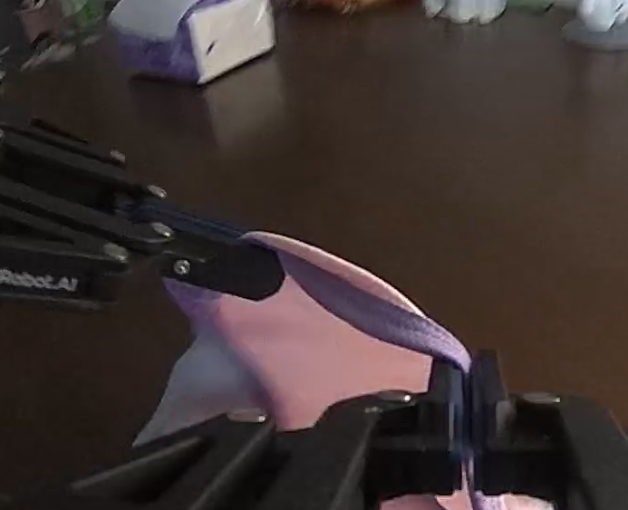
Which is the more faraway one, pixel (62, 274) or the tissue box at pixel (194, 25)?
The tissue box at pixel (194, 25).
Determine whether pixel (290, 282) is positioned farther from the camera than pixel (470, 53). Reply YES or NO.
NO.
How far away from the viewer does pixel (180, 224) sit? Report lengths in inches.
7.6 in.
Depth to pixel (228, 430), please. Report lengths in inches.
3.5 in.
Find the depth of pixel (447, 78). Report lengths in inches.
21.2 in.
